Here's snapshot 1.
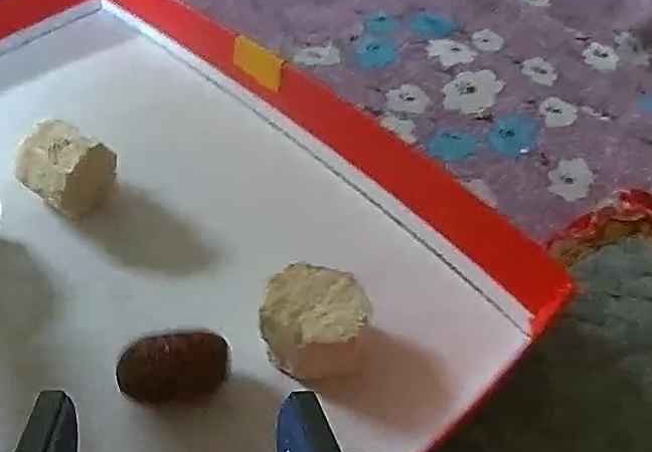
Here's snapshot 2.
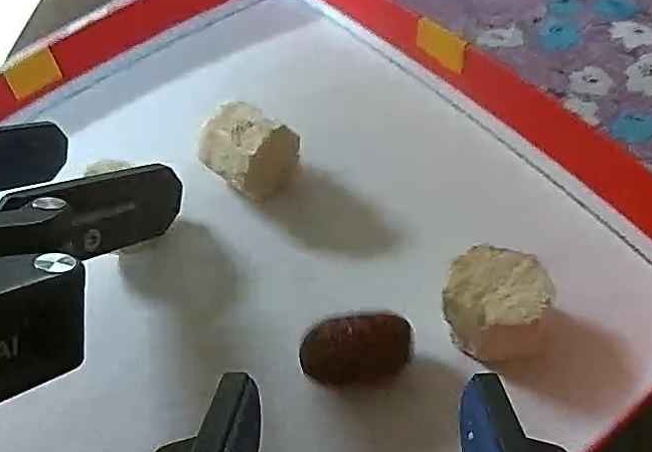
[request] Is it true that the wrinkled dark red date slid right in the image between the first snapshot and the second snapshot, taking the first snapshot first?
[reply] Yes
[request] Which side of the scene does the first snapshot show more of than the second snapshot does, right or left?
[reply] Right
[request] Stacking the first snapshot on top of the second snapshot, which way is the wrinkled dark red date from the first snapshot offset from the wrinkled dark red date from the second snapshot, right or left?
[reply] Left
